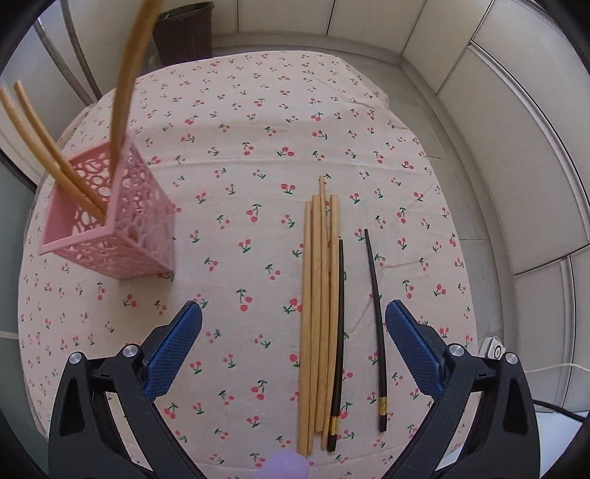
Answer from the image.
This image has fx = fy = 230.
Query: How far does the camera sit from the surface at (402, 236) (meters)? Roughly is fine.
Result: 0.21 meters.
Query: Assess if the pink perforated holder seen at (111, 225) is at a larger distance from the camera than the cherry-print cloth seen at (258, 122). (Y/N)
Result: N.
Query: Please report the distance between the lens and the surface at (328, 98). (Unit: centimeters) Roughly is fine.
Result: 26 centimeters.
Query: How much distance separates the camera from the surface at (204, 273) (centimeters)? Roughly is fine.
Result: 18 centimeters.
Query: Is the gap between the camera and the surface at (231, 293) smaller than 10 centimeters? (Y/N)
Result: N.
